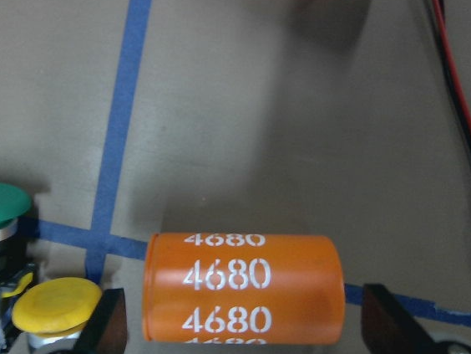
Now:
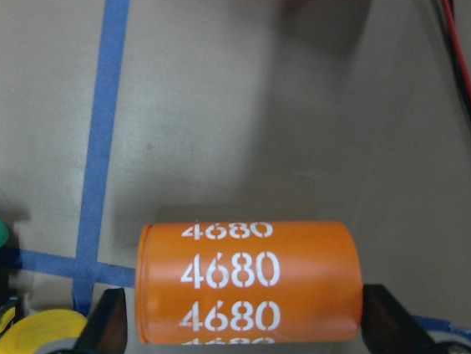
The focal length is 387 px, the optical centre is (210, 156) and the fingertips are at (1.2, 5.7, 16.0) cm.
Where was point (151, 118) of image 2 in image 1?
[167, 102]
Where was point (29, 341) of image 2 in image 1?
[45, 302]
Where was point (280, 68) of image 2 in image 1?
[286, 61]
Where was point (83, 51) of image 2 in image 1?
[108, 39]
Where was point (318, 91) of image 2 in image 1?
[321, 84]
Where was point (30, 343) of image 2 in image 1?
[46, 303]
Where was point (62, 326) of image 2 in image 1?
[75, 291]
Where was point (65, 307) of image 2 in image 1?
[78, 275]
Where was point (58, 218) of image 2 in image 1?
[76, 191]
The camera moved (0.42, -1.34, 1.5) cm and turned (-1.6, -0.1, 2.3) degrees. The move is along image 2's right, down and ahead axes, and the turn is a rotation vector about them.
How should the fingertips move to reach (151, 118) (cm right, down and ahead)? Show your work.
Same point in image 1: (167, 102)
Lens distortion: small
With the camera's turn undone = (167, 102) rotated by (1.6, 0.1, -2.3) degrees = (165, 93)
Disparity in y = 93 − 118 = -25 px
Pixels from centre = 93 − 156 = -63 px
Depth = (focal length × move down − pixels from centre × move ahead) / disparity = (387 × (-1.34) − (-63) × 1.5) / (-25) = (-518.58 − (-94.5)) / (-25) = -424.08 / (-25) = 17.0 cm
Right of the camera = (x − centre x) × depth / focal length = (151 − 210) × 17.0 / 387 = -2.6 cm
Down from the camera = (y − centre y) × depth / focal length = (118 − 156) × 17.0 / 387 = -1.7 cm
Offset = (right, down, depth) − fingertips = (-2.6, -1.7, 17.0) − (1.2, 5.7, 16.0) = (-3.8, -7.4, 1.0) cm
Between the fingers? no
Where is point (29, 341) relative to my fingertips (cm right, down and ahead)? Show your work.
Same point in image 1: (45, 302)
Lens distortion: small
With the camera's turn undone = (45, 302) rotated by (1.6, 0.1, -2.3) degrees = (53, 296)
Disparity in y = 296 − 341 = -45 px
Pixels from centre = 296 − 156 = 140 px
Depth = (focal length × move down − pixels from centre × move ahead) / disparity = (387 × (-1.34) − 140 × 1.5) / (-45) = (-518.58 − 210) / (-45) = -728.58 / (-45) = 16.2 cm
Right of the camera = (x − centre x) × depth / focal length = (29 − 210) × 16.2 / 387 = -7.6 cm
Down from the camera = (y − centre y) × depth / focal length = (341 − 156) × 16.2 / 387 = 7.7 cm
Offset = (right, down, depth) − fingertips = (-7.6, 7.7, 16.2) − (1.2, 5.7, 16.0) = (-8.8, 2.0, 0.2) cm
Between the fingers? no
